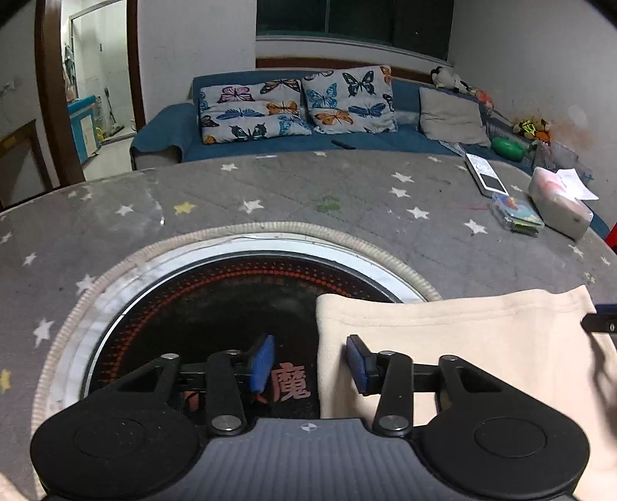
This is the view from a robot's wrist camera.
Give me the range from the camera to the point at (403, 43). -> about 2.054 m
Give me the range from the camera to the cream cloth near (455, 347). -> about 0.166 m
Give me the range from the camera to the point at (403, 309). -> about 0.188 m
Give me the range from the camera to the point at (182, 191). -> about 0.304 m
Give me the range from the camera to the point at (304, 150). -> about 1.278 m
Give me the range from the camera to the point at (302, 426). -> about 0.058 m
